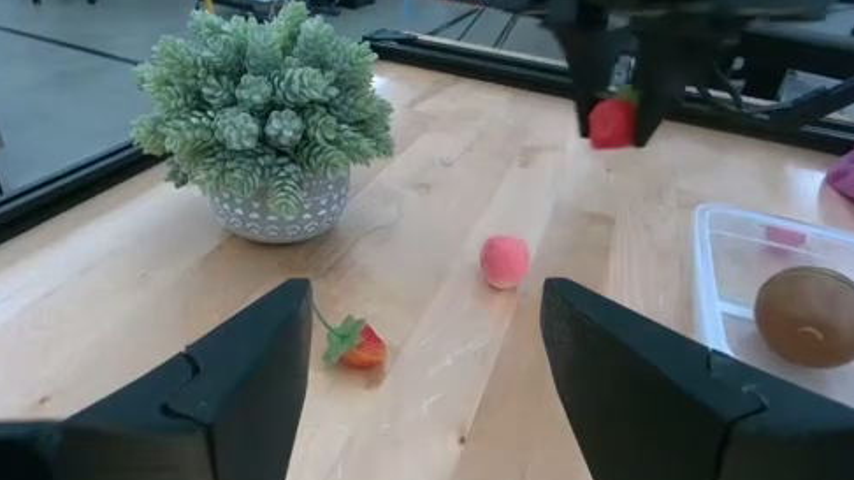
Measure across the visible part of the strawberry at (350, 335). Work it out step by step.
True size ≈ 2.4 cm
Edges: (344, 364), (354, 316)
Apparent size = √((354 − 344)² + (364 − 316)²) = 49 px
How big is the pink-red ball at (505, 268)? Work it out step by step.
True size ≈ 3.1 cm
Edges: (505, 236), (505, 287)
Apparent size = 287 − 236 = 51 px
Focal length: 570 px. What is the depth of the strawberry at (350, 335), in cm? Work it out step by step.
Depth = focal length × true size ÷ apparent size = 570 × 2.4 ÷ 49 = 27.9 cm
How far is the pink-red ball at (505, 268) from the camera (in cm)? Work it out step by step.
Depth = focal length × true size ÷ apparent size = 570 × 3.1 ÷ 51 = 34.6 cm
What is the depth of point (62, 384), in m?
0.261
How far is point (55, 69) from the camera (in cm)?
285.0
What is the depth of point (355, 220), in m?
0.407
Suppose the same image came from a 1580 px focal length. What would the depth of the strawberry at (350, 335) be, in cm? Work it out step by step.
Depth = focal length × true size ÷ apparent size = 1580 × 2.4 ÷ 49 = 77.4 cm
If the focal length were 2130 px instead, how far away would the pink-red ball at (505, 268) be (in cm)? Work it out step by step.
Depth = focal length × true size ÷ apparent size = 2130 × 3.1 ÷ 51 = 129.5 cm
